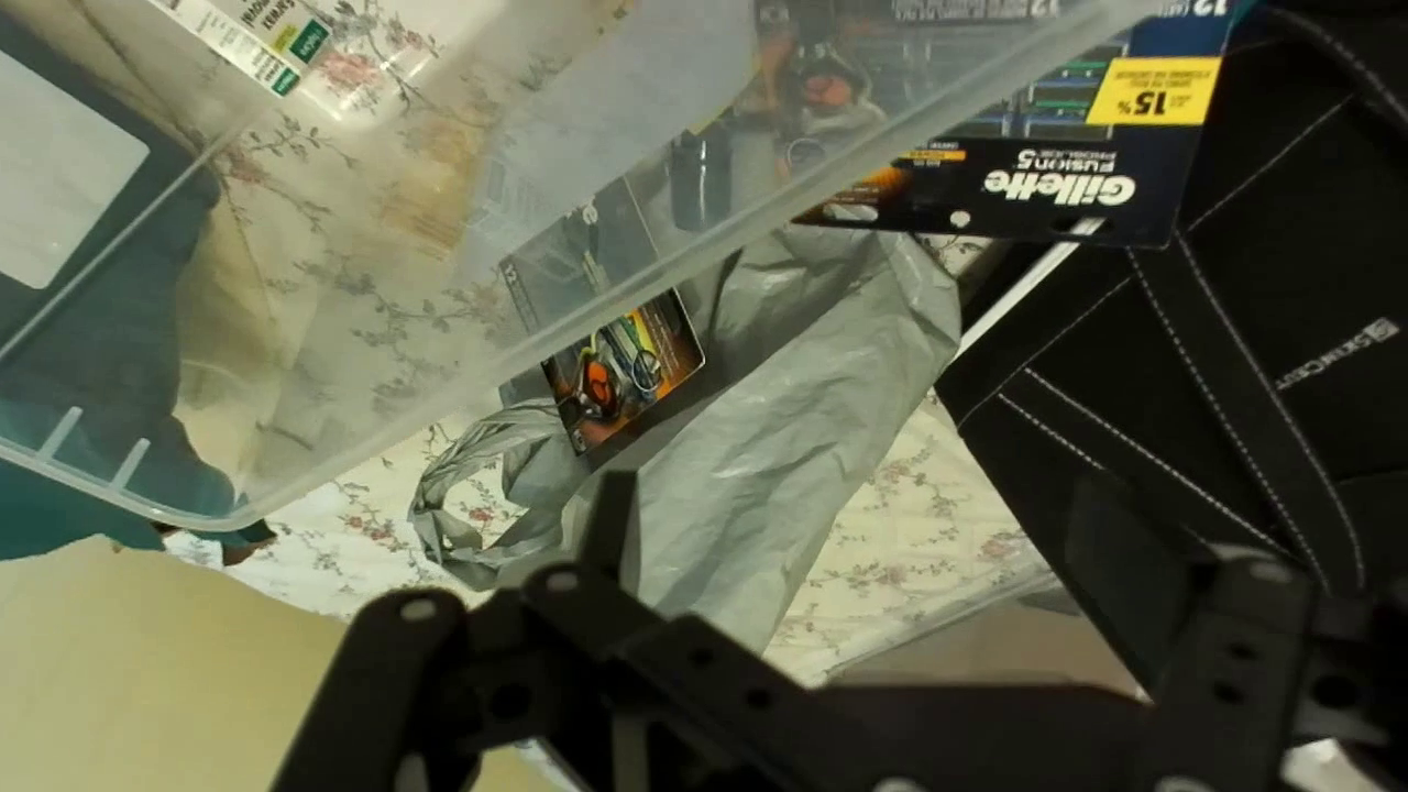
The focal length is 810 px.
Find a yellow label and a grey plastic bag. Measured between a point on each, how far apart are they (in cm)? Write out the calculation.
Yellow label: at (1156, 89), depth ~ 35.1 cm
Grey plastic bag: at (828, 315), depth ~ 42.1 cm
Gap in the image plane ~ 16.0 cm
Depth gap = 42.1 - 35.1 = 7.0 cm
Total distance = sqrt(gap in the image plane**2 + depth gap**2) = sqrt(16.0**2 + 7.0**2) = 17.5 cm
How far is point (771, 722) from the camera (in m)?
0.080
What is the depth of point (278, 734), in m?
1.036
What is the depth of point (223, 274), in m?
0.595
